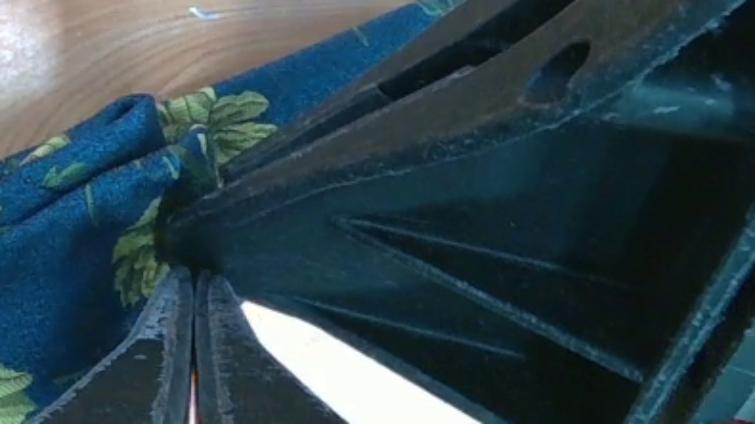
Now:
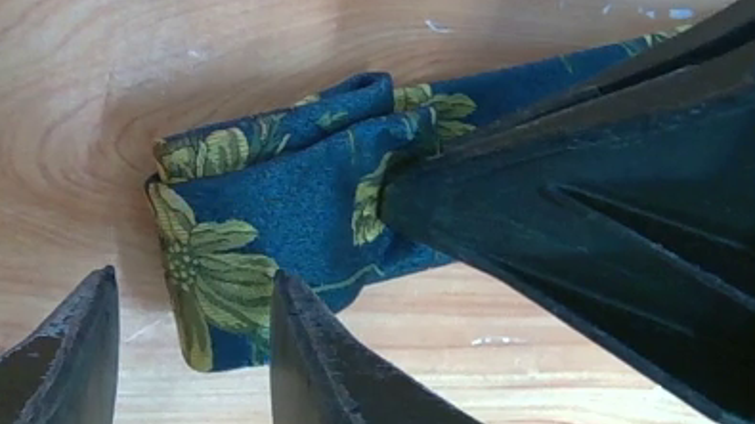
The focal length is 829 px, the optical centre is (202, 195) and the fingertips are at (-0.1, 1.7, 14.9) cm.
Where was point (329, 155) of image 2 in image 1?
[55, 226]
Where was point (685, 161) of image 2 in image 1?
[483, 179]
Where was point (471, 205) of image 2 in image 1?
[259, 248]
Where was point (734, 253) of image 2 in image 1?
[551, 276]
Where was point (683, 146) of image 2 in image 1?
[474, 166]
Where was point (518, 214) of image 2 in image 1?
[313, 254]
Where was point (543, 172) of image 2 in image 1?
[327, 208]
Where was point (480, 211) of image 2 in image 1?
[271, 253]
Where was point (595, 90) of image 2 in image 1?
[377, 92]
